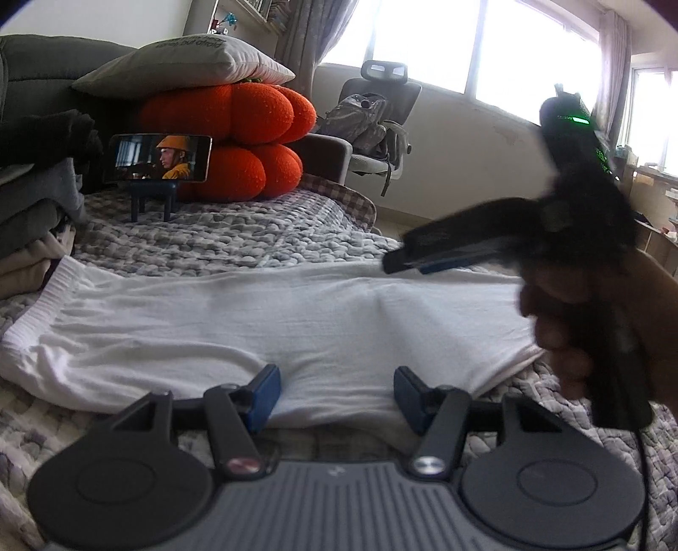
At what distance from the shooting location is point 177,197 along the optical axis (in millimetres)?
463

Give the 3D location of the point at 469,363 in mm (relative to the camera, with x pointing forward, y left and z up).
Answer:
(176, -80, -39)

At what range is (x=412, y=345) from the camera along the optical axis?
0.636ft

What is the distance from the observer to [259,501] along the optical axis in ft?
0.166

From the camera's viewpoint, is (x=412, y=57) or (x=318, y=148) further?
(x=412, y=57)

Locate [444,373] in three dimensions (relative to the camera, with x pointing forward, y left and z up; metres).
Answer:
(0.167, -0.061, -0.042)

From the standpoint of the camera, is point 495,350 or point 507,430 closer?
point 507,430

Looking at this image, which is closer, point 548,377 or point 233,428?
point 233,428

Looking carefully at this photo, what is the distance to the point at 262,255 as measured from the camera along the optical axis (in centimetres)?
33.1

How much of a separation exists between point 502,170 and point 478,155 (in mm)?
222

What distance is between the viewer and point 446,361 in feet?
0.583

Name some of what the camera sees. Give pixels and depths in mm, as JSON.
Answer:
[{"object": "bed", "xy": [237, 233], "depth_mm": 379}, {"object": "backpack", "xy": [360, 114], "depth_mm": 1404}, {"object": "phone", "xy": [159, 158], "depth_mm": 372}, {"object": "chair", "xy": [404, 100], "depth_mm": 1473}, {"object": "folded garment", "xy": [254, 321], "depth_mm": 199}, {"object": "pillow", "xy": [186, 63], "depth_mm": 365}]

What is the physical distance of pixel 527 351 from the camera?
21.3 cm

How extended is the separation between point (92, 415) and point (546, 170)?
272.2 centimetres

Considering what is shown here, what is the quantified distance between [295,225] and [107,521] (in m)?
0.387

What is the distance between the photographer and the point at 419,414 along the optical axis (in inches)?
4.03

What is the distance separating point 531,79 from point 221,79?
96.62 inches

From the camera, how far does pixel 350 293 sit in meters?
0.241
